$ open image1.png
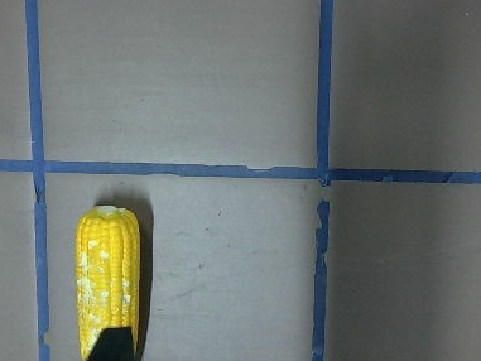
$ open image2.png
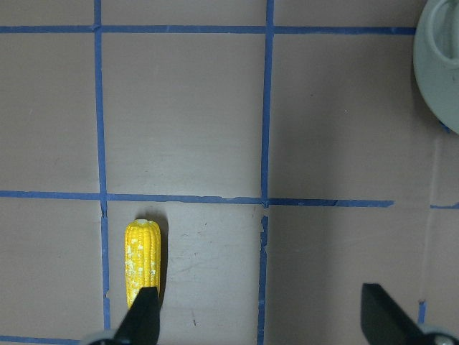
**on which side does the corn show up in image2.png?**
left

